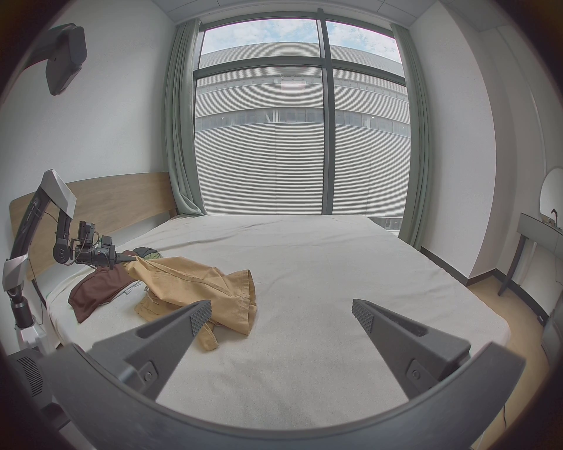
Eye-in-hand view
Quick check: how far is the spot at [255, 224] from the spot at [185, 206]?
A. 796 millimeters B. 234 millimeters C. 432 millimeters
A
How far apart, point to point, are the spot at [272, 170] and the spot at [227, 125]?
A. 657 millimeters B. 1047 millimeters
A
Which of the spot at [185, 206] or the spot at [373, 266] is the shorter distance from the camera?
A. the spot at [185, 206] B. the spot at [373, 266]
B
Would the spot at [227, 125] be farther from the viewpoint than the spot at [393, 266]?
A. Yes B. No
A
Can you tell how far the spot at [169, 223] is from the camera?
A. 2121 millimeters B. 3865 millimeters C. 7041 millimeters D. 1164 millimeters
D
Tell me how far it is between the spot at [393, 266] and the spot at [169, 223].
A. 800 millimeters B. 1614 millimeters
B
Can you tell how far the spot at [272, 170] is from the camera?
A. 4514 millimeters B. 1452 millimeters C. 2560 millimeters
B
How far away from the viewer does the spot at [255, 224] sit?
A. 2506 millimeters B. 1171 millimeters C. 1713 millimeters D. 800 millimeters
B
